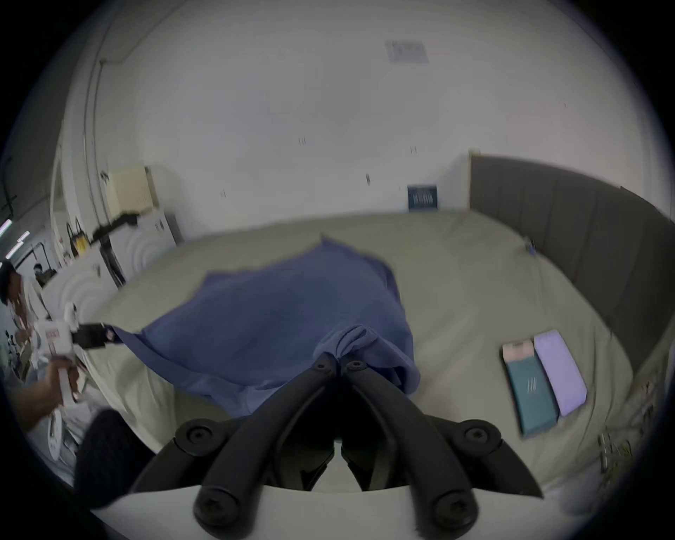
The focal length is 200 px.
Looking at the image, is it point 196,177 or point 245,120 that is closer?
point 245,120

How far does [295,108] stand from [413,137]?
2.231 feet

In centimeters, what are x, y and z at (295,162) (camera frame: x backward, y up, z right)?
(-104.1, 63.0, -24.6)

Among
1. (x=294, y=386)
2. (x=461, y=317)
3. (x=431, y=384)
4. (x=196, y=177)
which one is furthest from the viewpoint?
(x=196, y=177)

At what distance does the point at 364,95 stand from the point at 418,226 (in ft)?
2.583

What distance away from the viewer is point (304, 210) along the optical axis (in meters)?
1.189

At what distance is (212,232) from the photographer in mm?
1356

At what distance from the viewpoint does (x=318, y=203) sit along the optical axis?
115.8 cm

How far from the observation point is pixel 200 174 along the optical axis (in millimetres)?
1118

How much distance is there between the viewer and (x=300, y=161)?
3.404ft

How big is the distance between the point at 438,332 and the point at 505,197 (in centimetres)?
67.2

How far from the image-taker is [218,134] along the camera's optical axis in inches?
37.94

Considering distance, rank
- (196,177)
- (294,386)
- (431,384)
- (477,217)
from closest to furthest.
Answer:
1. (294,386)
2. (431,384)
3. (477,217)
4. (196,177)

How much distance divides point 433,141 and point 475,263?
829 mm

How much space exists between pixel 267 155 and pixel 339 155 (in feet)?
1.441

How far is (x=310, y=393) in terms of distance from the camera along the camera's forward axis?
0.234 feet

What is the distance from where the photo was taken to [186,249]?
3.321 ft

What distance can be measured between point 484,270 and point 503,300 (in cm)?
11.2

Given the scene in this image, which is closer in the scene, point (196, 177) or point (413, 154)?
point (413, 154)

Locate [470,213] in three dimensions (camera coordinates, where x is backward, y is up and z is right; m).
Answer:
(-0.786, 0.268, 0.628)

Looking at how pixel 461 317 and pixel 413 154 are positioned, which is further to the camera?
pixel 413 154

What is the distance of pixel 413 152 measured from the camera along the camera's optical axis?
0.927 meters

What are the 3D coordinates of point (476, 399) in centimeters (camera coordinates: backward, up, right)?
(-19.8, -18.2, 19.7)
